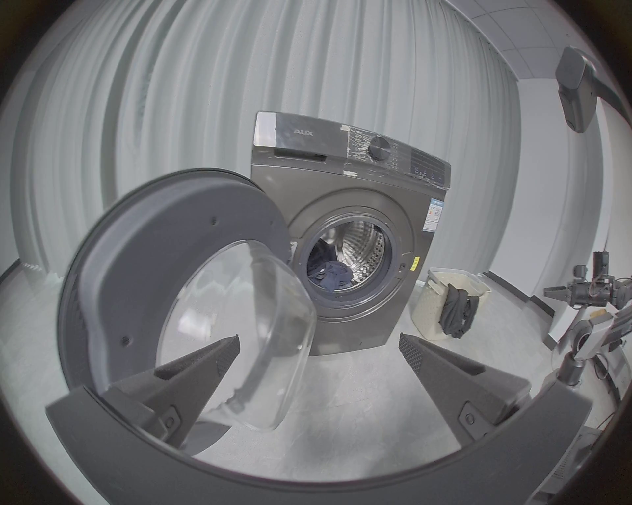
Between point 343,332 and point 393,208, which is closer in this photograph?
point 393,208

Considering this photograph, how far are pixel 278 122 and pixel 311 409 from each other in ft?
2.815

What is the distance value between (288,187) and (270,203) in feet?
0.481

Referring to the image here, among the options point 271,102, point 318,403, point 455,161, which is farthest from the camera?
point 455,161

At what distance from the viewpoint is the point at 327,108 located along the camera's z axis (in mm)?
756

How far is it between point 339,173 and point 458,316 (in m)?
0.822

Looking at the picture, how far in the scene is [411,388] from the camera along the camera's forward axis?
1.798ft

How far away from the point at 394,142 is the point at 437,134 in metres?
0.995

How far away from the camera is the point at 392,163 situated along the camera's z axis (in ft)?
1.281

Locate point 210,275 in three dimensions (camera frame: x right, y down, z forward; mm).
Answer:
(-108, 25, 158)

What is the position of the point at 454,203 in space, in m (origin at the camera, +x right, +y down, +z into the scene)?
(1.169, -0.408, 1.172)

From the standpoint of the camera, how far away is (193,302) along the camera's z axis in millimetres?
137

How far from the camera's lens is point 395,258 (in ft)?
1.746

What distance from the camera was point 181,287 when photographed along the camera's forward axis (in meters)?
0.125

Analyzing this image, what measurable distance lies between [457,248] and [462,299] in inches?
41.59

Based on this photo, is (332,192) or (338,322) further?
(338,322)

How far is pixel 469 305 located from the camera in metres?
0.654

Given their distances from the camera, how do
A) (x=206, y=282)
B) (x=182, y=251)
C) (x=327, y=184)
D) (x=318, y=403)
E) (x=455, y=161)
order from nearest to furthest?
(x=182, y=251) → (x=206, y=282) → (x=327, y=184) → (x=318, y=403) → (x=455, y=161)

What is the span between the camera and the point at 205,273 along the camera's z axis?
151 millimetres

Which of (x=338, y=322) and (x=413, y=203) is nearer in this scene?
(x=413, y=203)

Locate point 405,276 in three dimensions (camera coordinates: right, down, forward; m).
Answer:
(0.323, 0.091, 0.574)

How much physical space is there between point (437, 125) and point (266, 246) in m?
1.415

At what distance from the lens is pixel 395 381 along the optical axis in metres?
0.587
